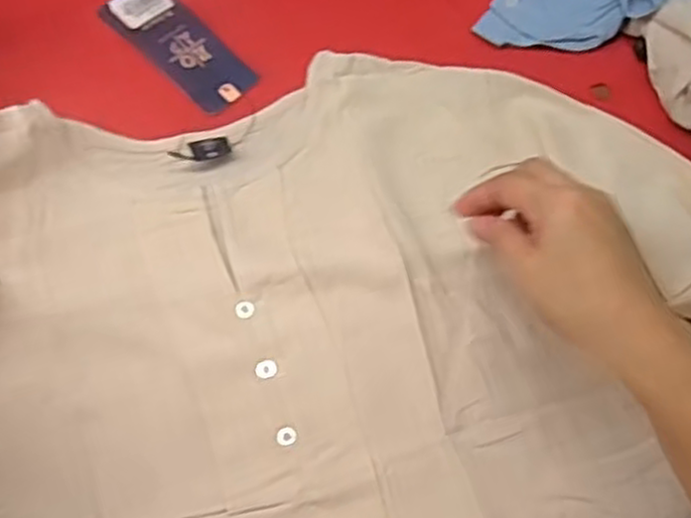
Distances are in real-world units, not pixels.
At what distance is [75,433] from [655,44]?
44.5 cm

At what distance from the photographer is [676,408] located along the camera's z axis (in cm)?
34.0

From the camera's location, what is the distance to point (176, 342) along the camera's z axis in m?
0.465

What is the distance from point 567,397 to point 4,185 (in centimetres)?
35.9

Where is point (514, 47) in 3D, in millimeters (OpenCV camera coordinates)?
(125, -153, 545)

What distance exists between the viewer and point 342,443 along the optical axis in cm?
43.9

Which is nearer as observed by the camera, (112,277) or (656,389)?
(656,389)

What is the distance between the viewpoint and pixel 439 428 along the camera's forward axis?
0.435 m

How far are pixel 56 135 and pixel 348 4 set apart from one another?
0.725 ft

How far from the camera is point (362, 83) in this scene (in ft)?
1.721

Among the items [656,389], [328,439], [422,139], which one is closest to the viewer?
[656,389]

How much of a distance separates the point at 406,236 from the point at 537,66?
0.568 ft

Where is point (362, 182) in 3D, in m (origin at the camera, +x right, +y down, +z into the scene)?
(0.013, -0.048, 0.489)

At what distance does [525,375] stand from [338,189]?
0.550 feet

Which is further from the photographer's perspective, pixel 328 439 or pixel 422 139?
pixel 422 139

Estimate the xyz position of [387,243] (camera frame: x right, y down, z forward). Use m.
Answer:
(0.028, -0.009, 0.472)

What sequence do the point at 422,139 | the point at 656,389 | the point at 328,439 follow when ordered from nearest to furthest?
the point at 656,389, the point at 328,439, the point at 422,139

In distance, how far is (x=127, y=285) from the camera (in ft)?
1.574

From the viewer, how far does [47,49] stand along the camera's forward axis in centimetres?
55.1

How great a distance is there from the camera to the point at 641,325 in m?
0.349

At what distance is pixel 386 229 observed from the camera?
1.559 feet
